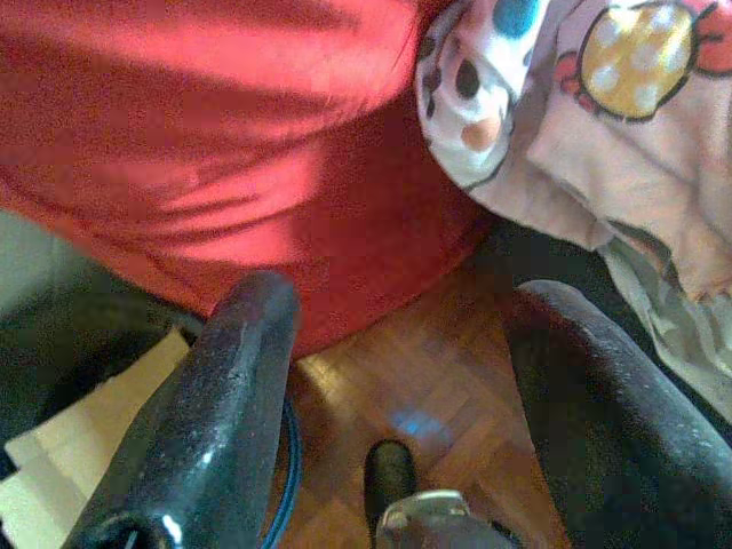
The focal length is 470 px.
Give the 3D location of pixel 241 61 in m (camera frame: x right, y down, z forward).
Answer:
(-0.045, -0.080, 0.170)

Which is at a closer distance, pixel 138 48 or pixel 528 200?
pixel 138 48

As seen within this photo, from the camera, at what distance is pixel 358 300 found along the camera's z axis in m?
0.556

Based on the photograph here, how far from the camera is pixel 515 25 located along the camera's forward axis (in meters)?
0.256

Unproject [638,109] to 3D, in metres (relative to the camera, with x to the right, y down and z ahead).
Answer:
(0.162, -0.098, 0.266)

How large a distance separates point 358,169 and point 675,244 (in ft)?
0.733

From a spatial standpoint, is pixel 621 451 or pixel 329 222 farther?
pixel 329 222

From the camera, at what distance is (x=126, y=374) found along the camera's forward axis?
0.509 metres

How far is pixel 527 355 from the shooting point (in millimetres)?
93

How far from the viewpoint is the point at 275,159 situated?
255 millimetres

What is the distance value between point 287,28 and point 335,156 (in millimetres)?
132

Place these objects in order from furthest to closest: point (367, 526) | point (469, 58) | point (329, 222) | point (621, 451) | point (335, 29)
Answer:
point (367, 526) > point (329, 222) > point (469, 58) > point (335, 29) > point (621, 451)

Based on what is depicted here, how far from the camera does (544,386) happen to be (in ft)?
0.277

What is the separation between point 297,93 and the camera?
0.198m

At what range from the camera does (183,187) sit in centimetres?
22.5

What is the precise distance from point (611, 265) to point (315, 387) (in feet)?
1.381

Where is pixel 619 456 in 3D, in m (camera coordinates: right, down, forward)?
(0.035, 0.025, 0.062)

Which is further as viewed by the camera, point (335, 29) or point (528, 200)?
point (528, 200)

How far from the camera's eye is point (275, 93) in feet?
0.623

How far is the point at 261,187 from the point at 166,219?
0.183 feet

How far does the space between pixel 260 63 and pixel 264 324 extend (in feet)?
0.440

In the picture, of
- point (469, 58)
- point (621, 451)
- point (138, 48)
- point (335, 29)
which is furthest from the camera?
point (469, 58)
